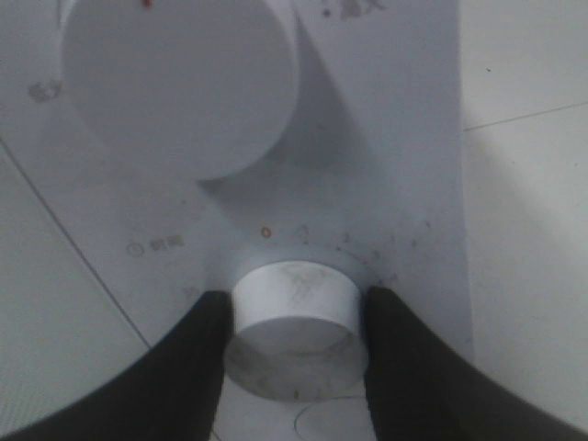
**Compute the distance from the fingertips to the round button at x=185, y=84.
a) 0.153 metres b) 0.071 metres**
b) 0.071 metres

